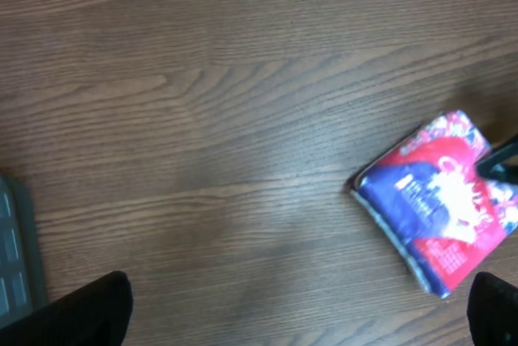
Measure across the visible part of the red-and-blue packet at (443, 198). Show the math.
True size ≈ 13.4 cm
Edges: (401, 142), (486, 255)
Size in the image = √((486 − 401)² + (255 − 142)²) = 141 px
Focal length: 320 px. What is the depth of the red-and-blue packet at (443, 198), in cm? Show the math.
Distance = focal length × true size / size in the image = 320 × 13.4 / 141 = 30.4 cm
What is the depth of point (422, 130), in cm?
31.7
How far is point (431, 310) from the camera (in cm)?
34.2
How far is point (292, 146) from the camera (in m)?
0.342
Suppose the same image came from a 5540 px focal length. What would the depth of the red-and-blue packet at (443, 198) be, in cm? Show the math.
Distance = focal length × true size / size in the image = 5540 × 13.4 / 141 = 526.5 cm
